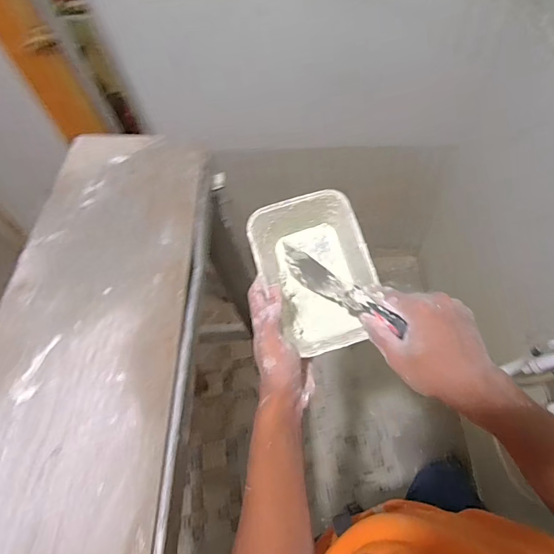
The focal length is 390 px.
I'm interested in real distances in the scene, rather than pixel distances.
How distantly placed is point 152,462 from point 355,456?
113.8 centimetres

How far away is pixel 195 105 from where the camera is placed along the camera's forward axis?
1.096 m

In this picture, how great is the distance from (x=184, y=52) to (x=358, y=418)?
1257 mm

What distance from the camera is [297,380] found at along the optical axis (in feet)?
1.316

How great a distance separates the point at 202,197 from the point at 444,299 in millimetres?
383

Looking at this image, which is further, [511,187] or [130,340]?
[511,187]

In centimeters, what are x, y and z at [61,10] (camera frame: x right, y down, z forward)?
(-45.1, -57.6, 92.2)

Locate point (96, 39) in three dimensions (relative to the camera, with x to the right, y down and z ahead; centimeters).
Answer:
(-40.7, -55.7, 98.6)

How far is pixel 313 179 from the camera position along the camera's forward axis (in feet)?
4.123

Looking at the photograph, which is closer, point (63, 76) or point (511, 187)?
point (511, 187)

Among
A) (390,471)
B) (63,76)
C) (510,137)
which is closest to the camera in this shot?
(510,137)

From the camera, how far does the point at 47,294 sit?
496 mm

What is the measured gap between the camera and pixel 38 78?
3.347ft

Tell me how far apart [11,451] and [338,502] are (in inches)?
46.34

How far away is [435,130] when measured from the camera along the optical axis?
1.051 m

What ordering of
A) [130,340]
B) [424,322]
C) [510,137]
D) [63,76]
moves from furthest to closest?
[63,76] > [510,137] > [130,340] > [424,322]

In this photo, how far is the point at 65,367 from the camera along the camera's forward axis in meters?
0.445

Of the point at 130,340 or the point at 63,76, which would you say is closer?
the point at 130,340

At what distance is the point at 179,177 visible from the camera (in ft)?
2.014

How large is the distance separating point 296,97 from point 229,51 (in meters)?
0.206

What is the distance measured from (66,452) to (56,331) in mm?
132

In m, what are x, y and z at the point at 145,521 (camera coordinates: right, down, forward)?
(-0.108, 0.212, 0.361)

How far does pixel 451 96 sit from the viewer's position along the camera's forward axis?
973mm
